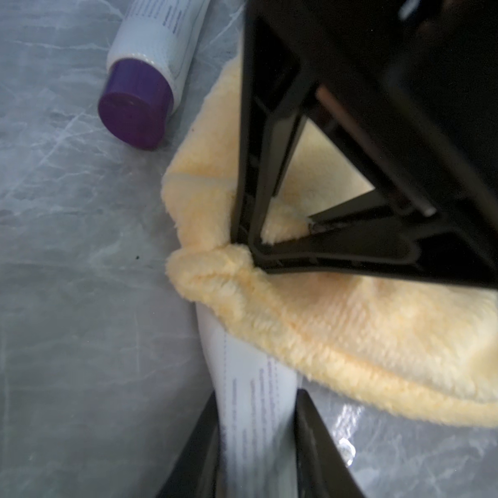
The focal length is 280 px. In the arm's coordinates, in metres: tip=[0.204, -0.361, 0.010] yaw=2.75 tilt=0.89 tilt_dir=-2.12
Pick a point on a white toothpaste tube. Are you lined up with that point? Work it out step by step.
White toothpaste tube: pixel (245, 370)
Going straight down, the gripper lands at: (263, 402)
Gap right in the picture ≈ -0.008 m
Gap up in the picture ≈ 0.010 m
Picture right, in the arm's axes = (cos(yaw), sin(yaw)) = (cos(2.75), sin(2.75)) = (-0.924, 0.382)
Picture up, in the arm's axes = (-sin(yaw), cos(yaw)) = (-0.382, -0.924)
Move = gap right × picture right + gap up × picture up = -0.008 × (-0.924, 0.382) + 0.010 × (-0.382, -0.924) = (0.004, -0.012) m
Target = tip + move = (0.204, -0.361) + (0.004, -0.012) = (0.208, -0.373) m
Length of the move = √(0.004² + (-0.012)²) = 0.013 m
Lined up (within 0.02 m)? 0.013 < 0.02, so yes
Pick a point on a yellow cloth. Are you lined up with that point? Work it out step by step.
Yellow cloth: pixel (367, 336)
Going straight down, the gripper lands at: (263, 402)
Gap right in the picture ≈ 0.027 m
Gap up in the picture ≈ 0.019 m
Picture right, in the arm's axes = (cos(yaw), sin(yaw)) = (cos(2.75), sin(2.75)) = (-0.924, 0.382)
Picture up, in the arm's axes = (-sin(yaw), cos(yaw)) = (-0.382, -0.924)
Move = gap right × picture right + gap up × picture up = 0.027 × (-0.924, 0.382) + 0.019 × (-0.382, -0.924) = (-0.032, -0.007) m
Target = tip + move = (0.204, -0.361) + (-0.032, -0.007) = (0.172, -0.368) m
Length of the move = √((-0.032)² + (-0.007)²) = 0.033 m
Lined up (within 0.02 m)? 0.033 ≥ 0.02, so no
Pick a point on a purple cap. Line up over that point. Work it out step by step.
Purple cap: pixel (137, 103)
Going straight down, the gripper lands at: (263, 402)
Gap right in the picture ≈ -0.053 m
Gap up in the picture ≈ 0.099 m
Picture right, in the arm's axes = (cos(yaw), sin(yaw)) = (cos(2.75), sin(2.75)) = (-0.924, 0.382)
Picture up, in the arm's axes = (-sin(yaw), cos(yaw)) = (-0.382, -0.924)
Move = gap right × picture right + gap up × picture up = -0.053 × (-0.924, 0.382) + 0.099 × (-0.382, -0.924) = (0.011, -0.112) m
Target = tip + move = (0.204, -0.361) + (0.011, -0.112) = (0.215, -0.473) m
Length of the move = √(0.011² + (-0.112)²) = 0.113 m
Lined up before moving (within 0.02 m)? 0.113 ≥ 0.02, so no
